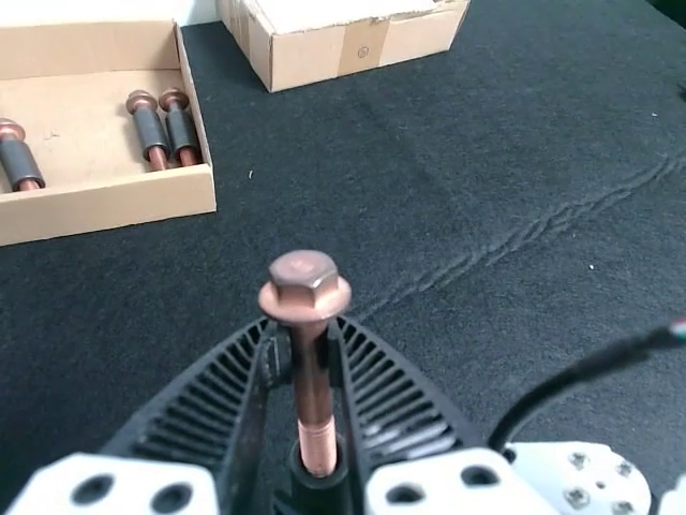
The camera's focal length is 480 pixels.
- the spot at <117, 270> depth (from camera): 11.2 in.
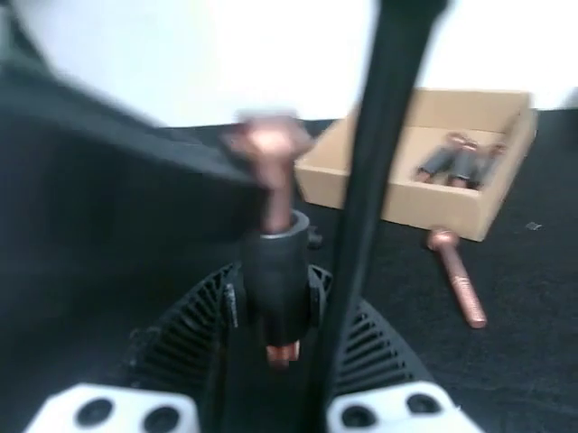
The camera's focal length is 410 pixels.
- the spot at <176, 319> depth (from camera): 3.9 in.
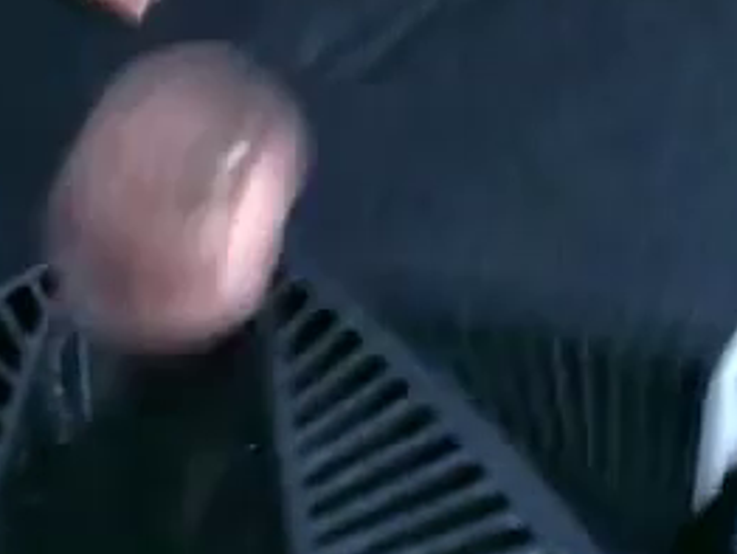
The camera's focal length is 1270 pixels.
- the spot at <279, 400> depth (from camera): 4.3 in.
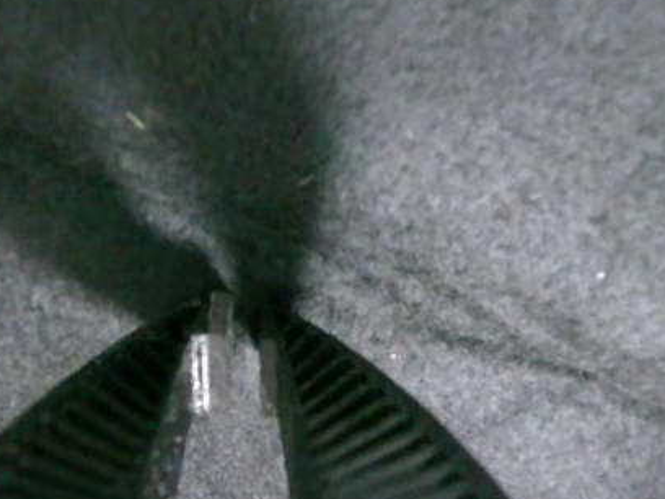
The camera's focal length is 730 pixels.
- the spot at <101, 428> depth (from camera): 3.8 in.
